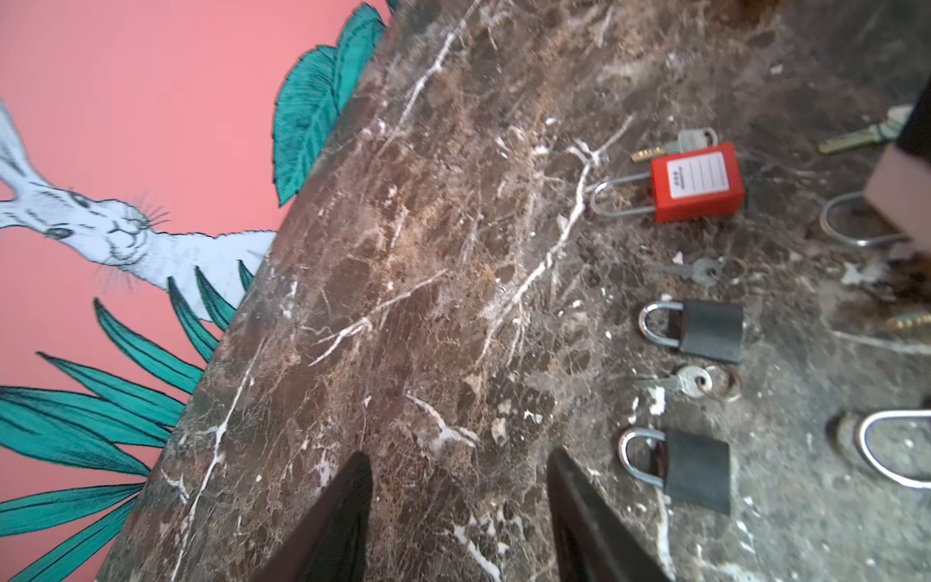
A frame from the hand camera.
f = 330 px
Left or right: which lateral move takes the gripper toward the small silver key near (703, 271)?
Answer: right
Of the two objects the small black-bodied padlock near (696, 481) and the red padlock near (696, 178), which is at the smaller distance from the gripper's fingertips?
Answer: the small black-bodied padlock
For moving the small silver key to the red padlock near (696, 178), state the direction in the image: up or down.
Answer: up
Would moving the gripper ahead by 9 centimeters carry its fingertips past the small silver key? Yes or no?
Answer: no
